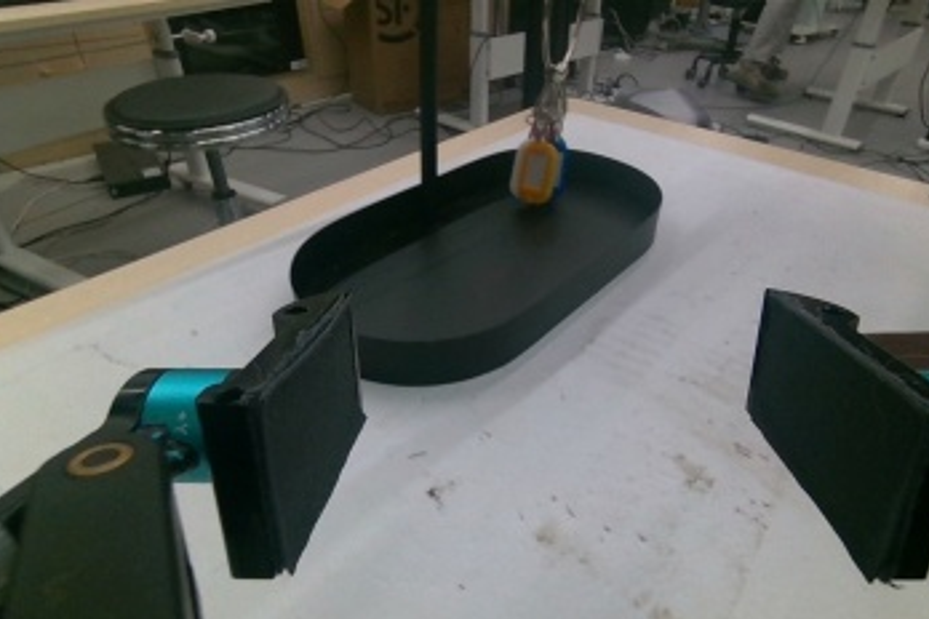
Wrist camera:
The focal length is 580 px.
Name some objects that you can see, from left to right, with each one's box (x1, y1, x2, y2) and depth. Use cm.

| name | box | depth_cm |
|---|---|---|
| black round stool | [104, 75, 288, 224] | 99.3 |
| black oval tray | [291, 152, 662, 384] | 37.9 |
| cardboard box | [326, 0, 470, 112] | 237.5 |
| yellow and blue keychain | [510, 0, 585, 205] | 44.2 |

